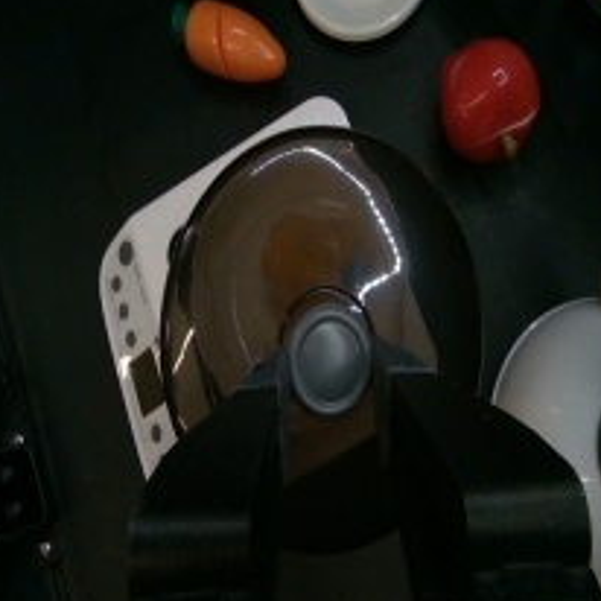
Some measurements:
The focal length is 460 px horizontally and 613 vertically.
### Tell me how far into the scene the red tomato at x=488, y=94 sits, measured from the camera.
Maybe 26.1 centimeters.

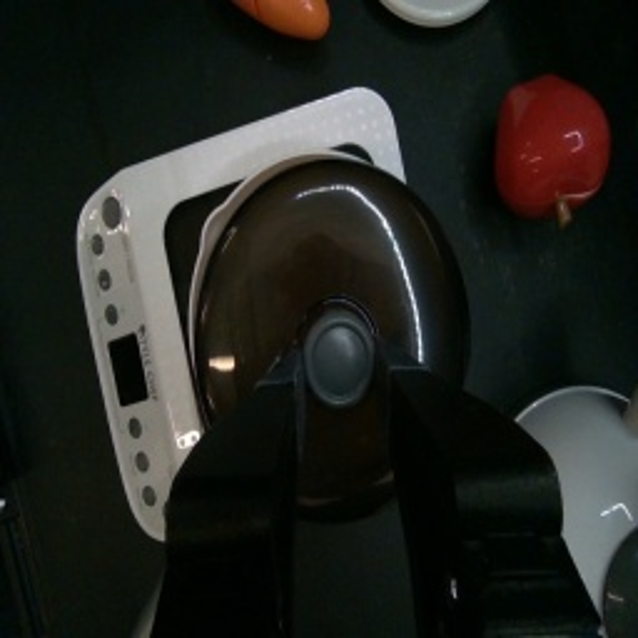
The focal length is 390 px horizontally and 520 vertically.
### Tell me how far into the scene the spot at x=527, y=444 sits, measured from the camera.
Maybe 7.8 centimeters.

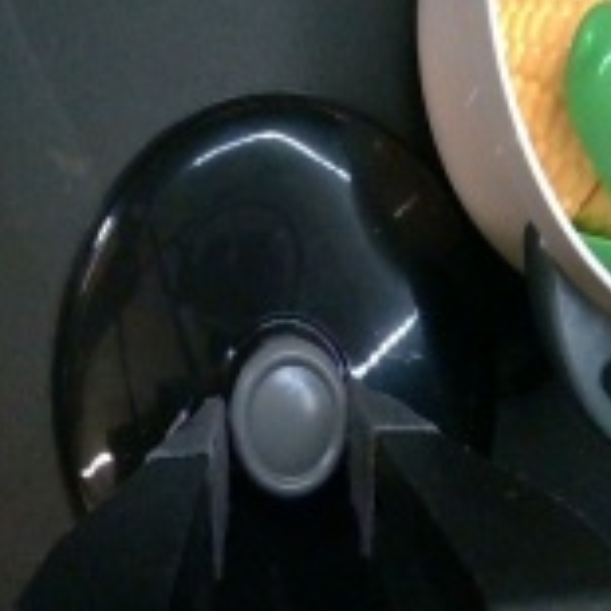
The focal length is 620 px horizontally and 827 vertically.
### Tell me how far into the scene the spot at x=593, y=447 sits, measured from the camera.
Maybe 18.6 centimeters.

